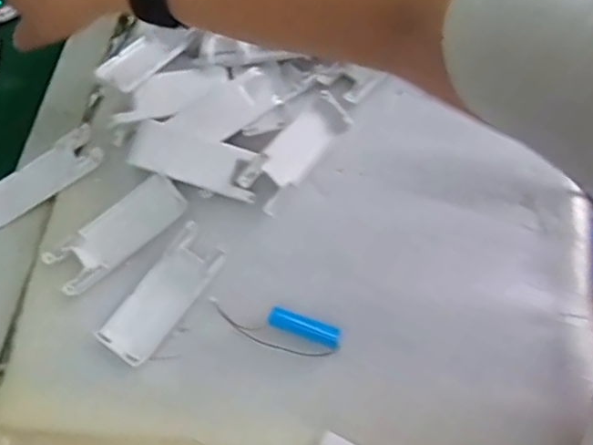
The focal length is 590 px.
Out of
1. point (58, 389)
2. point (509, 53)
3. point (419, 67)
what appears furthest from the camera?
point (58, 389)

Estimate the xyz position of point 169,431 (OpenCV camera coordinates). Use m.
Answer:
(-0.082, 0.135, 0.389)

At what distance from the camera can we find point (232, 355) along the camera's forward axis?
0.411 m

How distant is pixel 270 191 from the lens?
45.4cm

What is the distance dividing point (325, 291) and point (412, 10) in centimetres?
20.4

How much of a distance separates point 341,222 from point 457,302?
102 millimetres

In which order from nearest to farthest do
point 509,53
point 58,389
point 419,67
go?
1. point 509,53
2. point 419,67
3. point 58,389

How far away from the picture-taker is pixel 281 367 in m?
0.407

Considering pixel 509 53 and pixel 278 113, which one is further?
pixel 278 113

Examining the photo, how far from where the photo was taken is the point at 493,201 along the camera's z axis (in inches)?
18.17

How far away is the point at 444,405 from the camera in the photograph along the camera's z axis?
15.87 inches

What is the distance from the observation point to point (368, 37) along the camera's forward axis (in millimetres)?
340

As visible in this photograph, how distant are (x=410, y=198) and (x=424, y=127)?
0.203 feet

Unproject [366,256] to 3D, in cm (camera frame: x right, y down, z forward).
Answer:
(5.2, 2.5, 44.5)

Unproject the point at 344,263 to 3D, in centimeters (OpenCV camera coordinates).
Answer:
(3.6, 3.0, 44.1)

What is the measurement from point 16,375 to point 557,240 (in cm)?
39.6

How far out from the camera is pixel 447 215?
0.460 metres

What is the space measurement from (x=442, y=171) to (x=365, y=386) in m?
0.178

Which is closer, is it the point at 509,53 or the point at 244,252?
the point at 509,53

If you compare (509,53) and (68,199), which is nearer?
(509,53)

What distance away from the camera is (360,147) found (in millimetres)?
480

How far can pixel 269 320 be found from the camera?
0.416 m

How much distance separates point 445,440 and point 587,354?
114 millimetres
